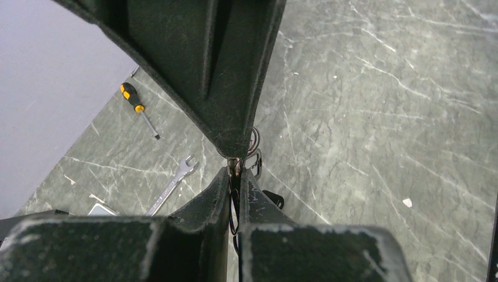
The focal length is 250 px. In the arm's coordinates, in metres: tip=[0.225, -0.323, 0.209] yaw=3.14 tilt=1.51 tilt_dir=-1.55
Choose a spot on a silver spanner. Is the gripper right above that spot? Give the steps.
Silver spanner: at (185, 170)
Where the gripper would land: (238, 172)
Error right in the picture ≈ -0.167 m
Error up in the picture ≈ 0.128 m
Picture right, in the arm's axes = (cos(yaw), sin(yaw)) = (cos(3.14), sin(3.14)) = (-1.000, 0.002)
Picture up, in the arm's axes = (-sin(yaw), cos(yaw)) = (-0.002, -1.000)
Move = error right · picture right + error up · picture up = -0.167 · (-1.000, 0.002) + 0.128 · (-0.002, -1.000) = (0.167, -0.128) m
Goal = tip + move = (0.225, -0.323) + (0.167, -0.128) = (0.392, -0.451) m
Length of the move = √(0.167² + (-0.128)²) = 0.210 m
Lined up (within 0.02 m)? 0.210 ≥ 0.02, so no
